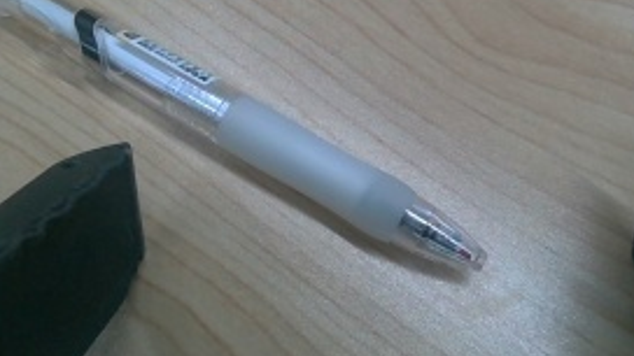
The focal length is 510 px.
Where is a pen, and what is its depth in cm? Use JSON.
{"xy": [364, 196], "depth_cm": 9.1}
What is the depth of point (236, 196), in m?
0.101
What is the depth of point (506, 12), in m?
0.122
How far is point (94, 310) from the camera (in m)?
0.071
